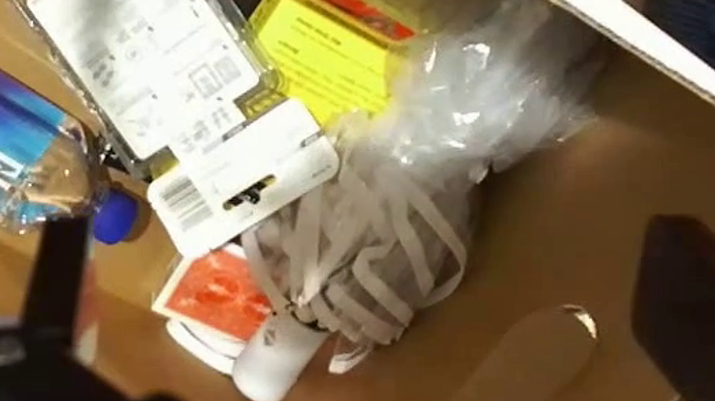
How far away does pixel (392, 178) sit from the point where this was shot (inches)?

I'd say 19.0 in.

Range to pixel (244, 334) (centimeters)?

Depth: 58.5 cm.

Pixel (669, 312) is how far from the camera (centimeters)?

Pixel (669, 312) sits about 16.4 cm away.

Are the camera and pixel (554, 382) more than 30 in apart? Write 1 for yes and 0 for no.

0

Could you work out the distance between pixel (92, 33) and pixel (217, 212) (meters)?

The distance is about 0.111 m.

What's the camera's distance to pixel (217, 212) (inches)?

Close to 20.1 in.

